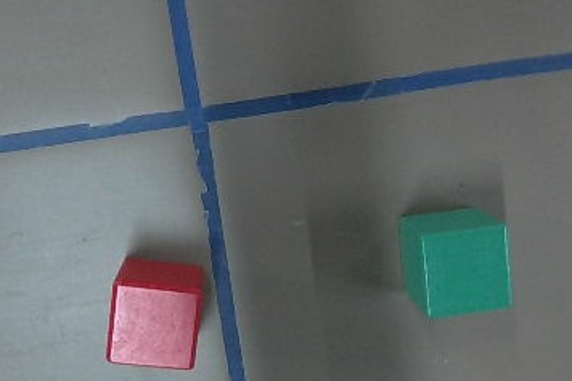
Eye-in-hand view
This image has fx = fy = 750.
Planning a pinch grasp on the green cube: how wide is it (cm)?
5.9 cm
Can you estimate how far the red block @ (158, 294) is from the green cube @ (453, 249) (cm)?
16.4 cm
narrower than 2 cm, the red block @ (158, 294)? True or false?
False
